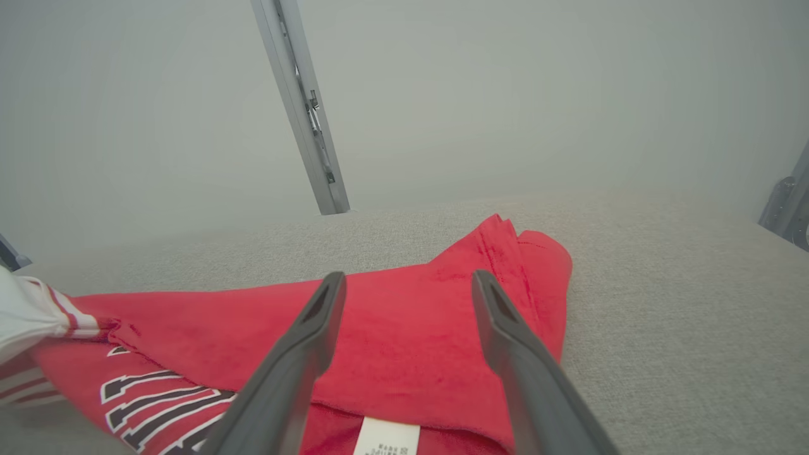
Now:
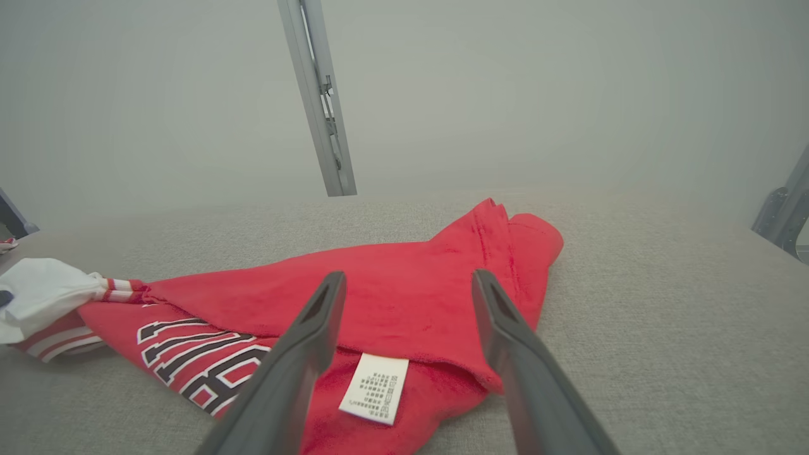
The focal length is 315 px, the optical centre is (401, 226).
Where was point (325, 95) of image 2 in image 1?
[311, 110]
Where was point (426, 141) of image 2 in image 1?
[417, 150]
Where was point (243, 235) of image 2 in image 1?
[224, 265]
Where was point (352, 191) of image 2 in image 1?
[345, 205]
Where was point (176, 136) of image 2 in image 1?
[161, 159]
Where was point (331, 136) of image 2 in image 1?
[321, 149]
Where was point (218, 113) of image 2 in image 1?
[203, 133]
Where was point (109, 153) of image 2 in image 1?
[94, 180]
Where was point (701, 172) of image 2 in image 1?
[703, 166]
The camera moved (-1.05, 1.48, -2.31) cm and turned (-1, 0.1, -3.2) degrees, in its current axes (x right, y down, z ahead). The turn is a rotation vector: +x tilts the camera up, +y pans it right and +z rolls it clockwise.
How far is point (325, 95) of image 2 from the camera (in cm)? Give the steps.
Same point in image 1: (311, 110)
Lens distortion: small
Without the rotation = (311, 110) rotated by (1, -0.1, 3.2) degrees = (317, 99)
Parallax in x = 317 − 325 = -8 px, too small to triangulate
Depth by eye ≈ 65.0 cm
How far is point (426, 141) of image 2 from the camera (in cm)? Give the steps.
Same point in image 1: (417, 150)
Lens distortion: small
Without the rotation = (417, 150) rotated by (1, -0.1, 3.2) degrees = (421, 145)
Parallax in x = 421 − 426 = -5 px, too small to triangulate
Depth by eye ≈ 67.8 cm
